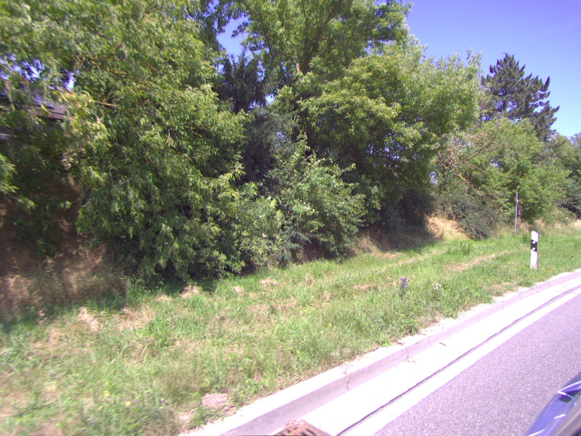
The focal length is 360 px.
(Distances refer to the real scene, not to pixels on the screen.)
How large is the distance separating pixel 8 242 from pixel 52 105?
4.00m

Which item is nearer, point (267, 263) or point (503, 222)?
point (267, 263)

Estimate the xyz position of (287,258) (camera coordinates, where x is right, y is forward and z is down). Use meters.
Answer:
(-0.08, 9.51, 1.01)

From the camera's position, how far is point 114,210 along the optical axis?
5.63 metres

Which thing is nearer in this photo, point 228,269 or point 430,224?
point 228,269

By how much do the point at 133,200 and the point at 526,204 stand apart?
81.8ft

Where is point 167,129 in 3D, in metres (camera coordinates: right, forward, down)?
(-2.32, 6.71, -1.61)

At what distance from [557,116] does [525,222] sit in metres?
14.0

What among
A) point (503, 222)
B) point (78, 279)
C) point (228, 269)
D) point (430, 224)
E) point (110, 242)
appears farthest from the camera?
point (503, 222)

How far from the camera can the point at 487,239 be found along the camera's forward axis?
57.8 ft

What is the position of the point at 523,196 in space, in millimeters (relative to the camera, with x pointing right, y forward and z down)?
(14216, 22482, -1267)

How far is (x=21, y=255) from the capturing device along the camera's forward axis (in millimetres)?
6285

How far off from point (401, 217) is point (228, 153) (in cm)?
808

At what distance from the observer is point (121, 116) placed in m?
5.43

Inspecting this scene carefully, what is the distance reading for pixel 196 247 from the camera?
24.0 ft

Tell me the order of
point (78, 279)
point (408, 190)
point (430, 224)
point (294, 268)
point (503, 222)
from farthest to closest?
point (503, 222), point (430, 224), point (408, 190), point (294, 268), point (78, 279)

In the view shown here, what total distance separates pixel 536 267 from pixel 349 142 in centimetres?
699

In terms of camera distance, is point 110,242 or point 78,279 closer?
point 78,279

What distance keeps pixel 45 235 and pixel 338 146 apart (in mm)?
9673

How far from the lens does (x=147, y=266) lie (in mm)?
6183

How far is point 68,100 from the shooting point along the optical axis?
3.82 m

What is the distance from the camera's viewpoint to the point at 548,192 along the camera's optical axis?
2213cm

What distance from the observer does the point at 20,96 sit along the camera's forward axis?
3770 mm
